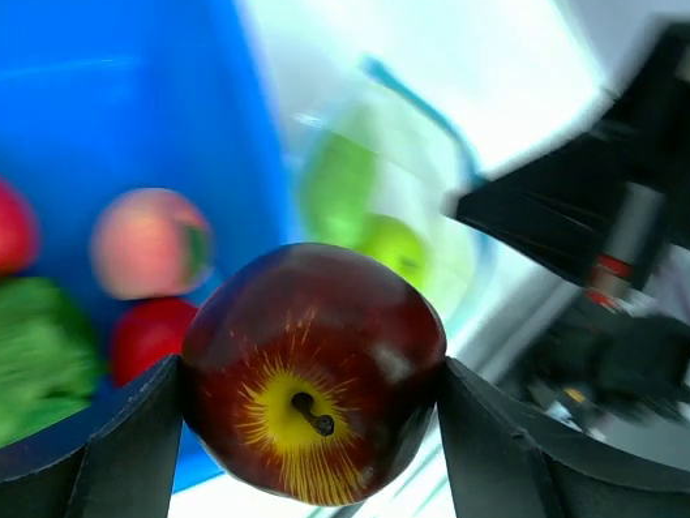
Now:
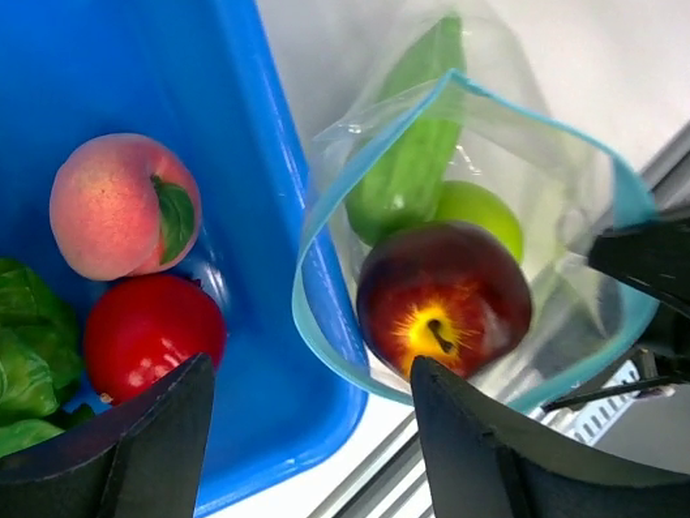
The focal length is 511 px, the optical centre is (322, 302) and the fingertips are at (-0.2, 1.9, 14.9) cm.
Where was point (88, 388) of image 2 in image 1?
[107, 385]
